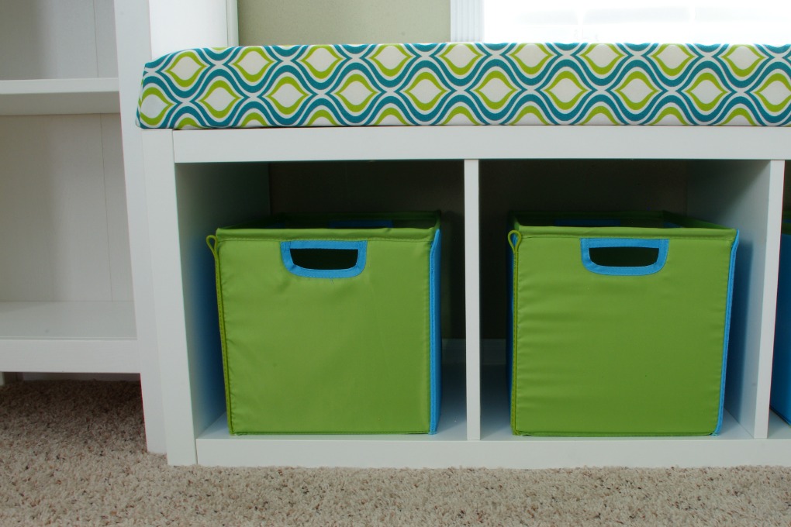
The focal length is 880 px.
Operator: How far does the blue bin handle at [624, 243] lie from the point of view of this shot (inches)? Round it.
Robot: 43 in
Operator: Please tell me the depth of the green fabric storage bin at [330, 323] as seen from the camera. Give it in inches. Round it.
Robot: 44 in
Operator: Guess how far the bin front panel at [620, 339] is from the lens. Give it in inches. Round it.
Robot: 43 in
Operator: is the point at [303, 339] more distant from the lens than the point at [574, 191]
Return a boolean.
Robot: false
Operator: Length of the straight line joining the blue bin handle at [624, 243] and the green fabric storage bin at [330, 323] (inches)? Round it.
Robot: 15 in
